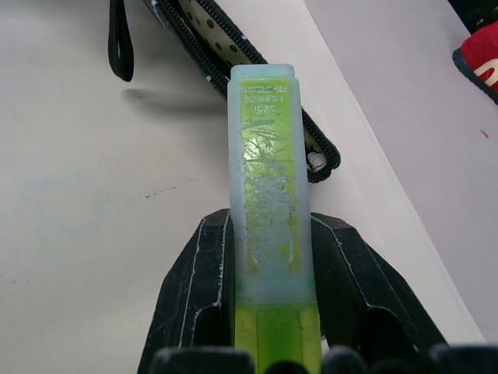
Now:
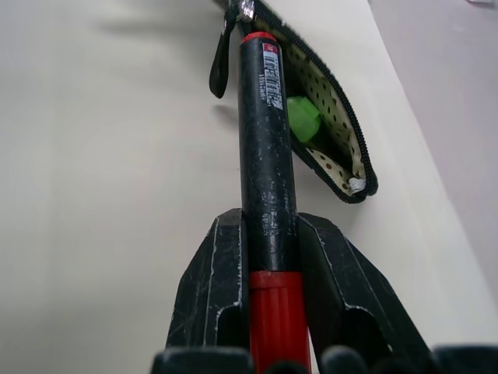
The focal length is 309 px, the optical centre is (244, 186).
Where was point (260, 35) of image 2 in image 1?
moved
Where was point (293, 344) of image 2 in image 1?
on the gripper
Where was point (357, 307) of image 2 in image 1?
on the gripper
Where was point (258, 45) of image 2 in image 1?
moved
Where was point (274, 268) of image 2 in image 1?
moved
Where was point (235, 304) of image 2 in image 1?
on the gripper
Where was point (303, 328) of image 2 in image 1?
on the gripper
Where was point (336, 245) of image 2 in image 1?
on the gripper
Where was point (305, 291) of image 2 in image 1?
on the gripper
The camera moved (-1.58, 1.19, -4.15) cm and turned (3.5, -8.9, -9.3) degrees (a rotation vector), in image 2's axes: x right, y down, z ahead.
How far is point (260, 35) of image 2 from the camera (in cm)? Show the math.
In image 1: it moved, so can't triangulate
Estimated depth ≈ 12.5 cm
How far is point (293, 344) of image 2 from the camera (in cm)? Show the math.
In image 1: it moves with the camera, so can't triangulate
Estimated depth ≈ 7.8 cm
